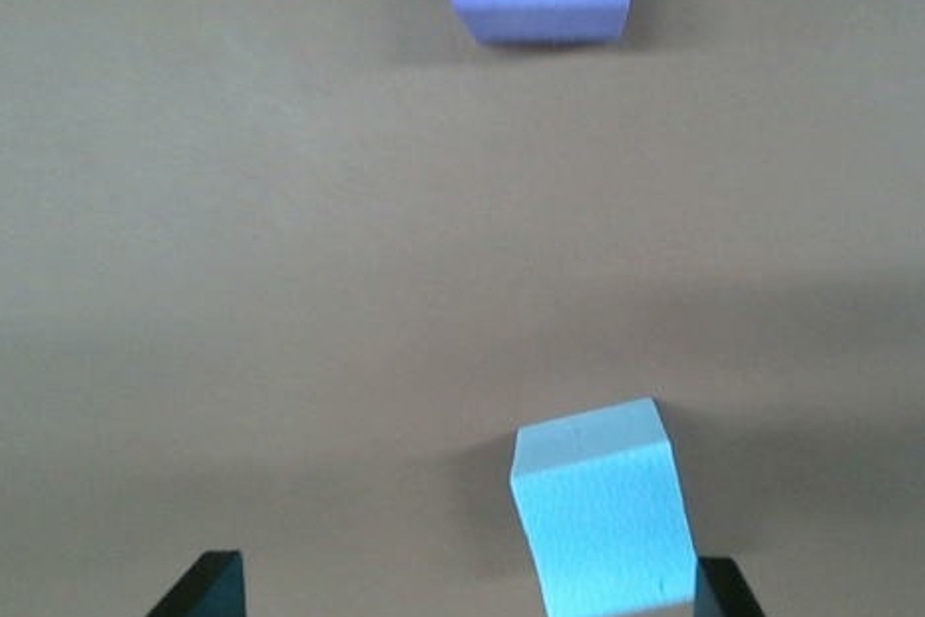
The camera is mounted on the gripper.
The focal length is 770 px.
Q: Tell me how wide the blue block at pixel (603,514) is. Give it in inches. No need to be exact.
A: Close to 2 in.
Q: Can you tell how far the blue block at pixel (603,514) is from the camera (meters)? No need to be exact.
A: About 0.28 m from the camera.
